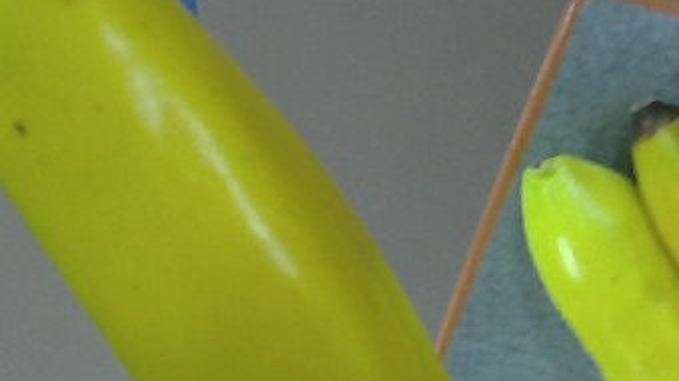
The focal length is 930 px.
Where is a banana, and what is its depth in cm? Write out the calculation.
Position in the image: (198, 230)
Opposite edges: (113, 348), (350, 212)
Apparent size = sqrt((350 - 113)**2 + (348 - 212)**2) = 273 px
True size ~ 3.7 cm
Distance from the camera = focal length * true size / apparent size = 930 * 3.7 / 273 = 12.6 cm
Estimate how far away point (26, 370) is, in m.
0.53
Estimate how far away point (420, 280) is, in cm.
35.7
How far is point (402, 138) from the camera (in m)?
0.35
